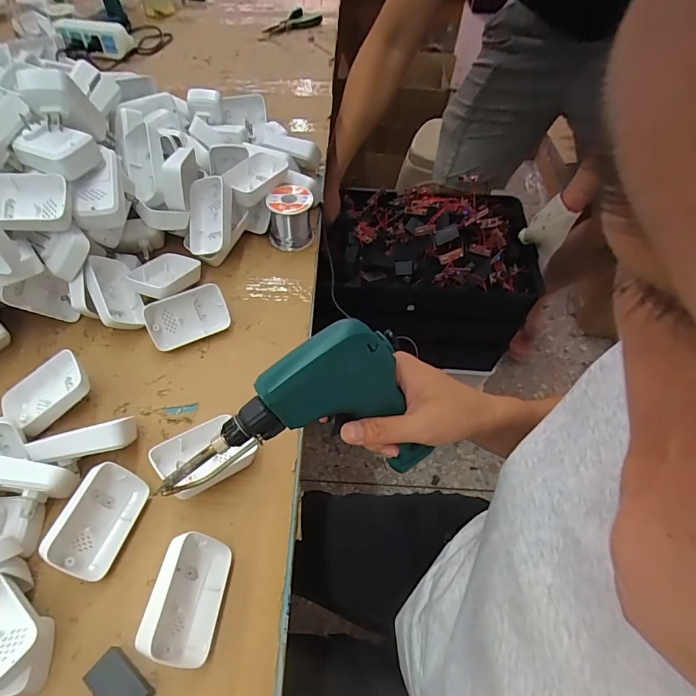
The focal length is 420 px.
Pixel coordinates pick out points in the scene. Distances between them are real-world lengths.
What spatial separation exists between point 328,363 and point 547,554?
0.577 feet

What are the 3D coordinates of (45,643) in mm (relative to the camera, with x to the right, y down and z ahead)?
(-252, 245, 299)

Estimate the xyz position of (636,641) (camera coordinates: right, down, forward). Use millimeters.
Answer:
(127, 131, 186)

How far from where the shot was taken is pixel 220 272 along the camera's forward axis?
0.587m

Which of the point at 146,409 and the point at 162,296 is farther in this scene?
the point at 162,296

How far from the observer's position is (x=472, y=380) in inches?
44.90

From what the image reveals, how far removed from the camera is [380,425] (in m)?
0.307

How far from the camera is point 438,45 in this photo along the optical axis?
250.2cm

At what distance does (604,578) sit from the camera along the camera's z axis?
215 millimetres

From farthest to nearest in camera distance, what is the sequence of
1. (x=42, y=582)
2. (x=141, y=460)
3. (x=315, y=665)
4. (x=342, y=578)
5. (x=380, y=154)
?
(x=380, y=154), (x=342, y=578), (x=315, y=665), (x=141, y=460), (x=42, y=582)

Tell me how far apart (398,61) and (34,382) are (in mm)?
894

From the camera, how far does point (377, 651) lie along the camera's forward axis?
0.511m

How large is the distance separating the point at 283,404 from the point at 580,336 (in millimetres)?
1585

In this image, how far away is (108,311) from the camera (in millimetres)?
494

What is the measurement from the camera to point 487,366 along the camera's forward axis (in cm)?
109.4

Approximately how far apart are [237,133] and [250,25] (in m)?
0.617

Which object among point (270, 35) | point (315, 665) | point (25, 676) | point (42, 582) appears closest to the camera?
point (25, 676)

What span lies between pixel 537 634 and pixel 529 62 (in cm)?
120.1

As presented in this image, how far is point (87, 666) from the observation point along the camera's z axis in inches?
11.70

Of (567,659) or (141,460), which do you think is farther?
(141,460)

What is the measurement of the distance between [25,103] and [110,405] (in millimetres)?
349

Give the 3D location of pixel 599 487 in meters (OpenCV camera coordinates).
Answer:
(0.146, 0.084, 0.257)

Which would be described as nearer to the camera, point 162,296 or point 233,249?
point 162,296
